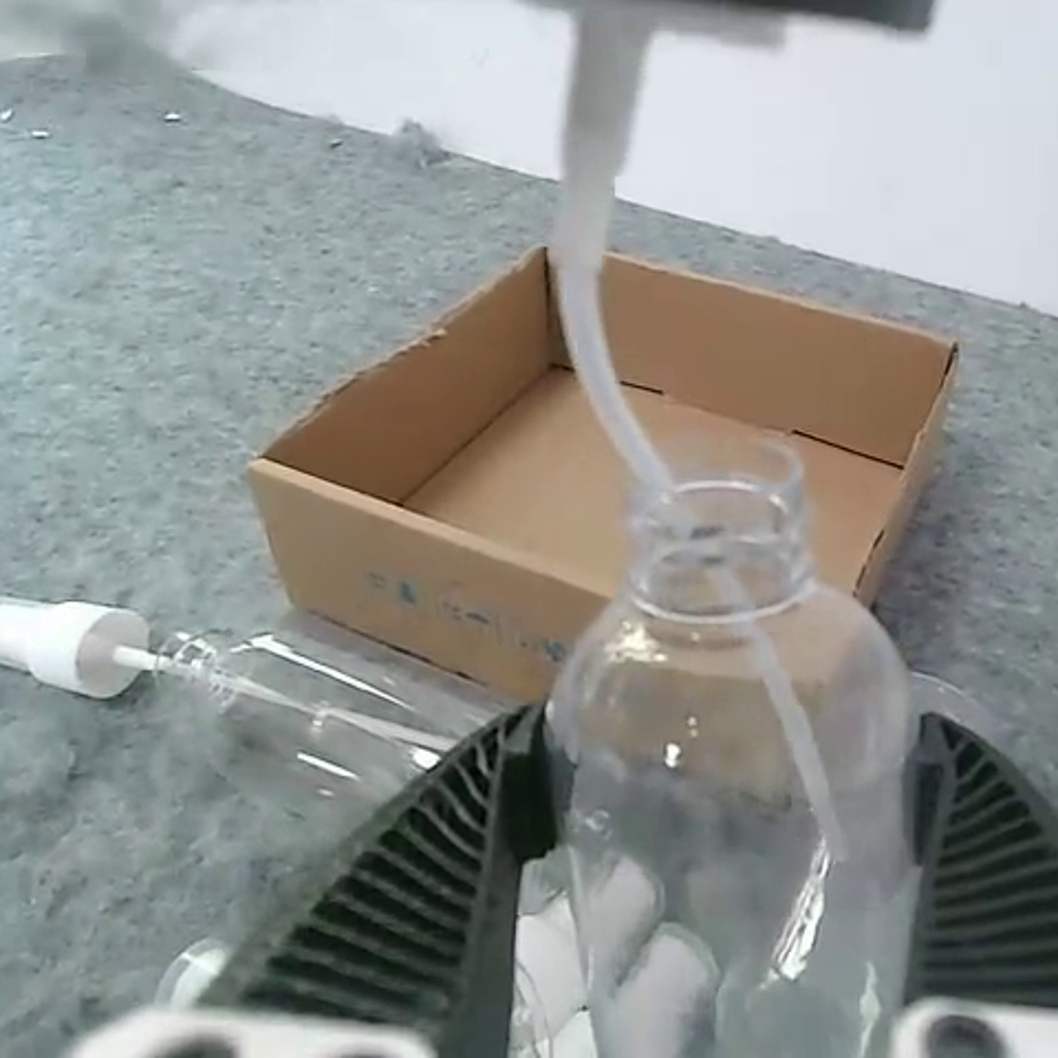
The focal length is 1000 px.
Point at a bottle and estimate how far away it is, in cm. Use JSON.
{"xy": [677, 770], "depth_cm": 11.9}
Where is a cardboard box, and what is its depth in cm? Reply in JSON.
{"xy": [444, 439], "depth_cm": 33.5}
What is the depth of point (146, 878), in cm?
22.9
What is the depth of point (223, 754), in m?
0.252
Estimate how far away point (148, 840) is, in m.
0.236
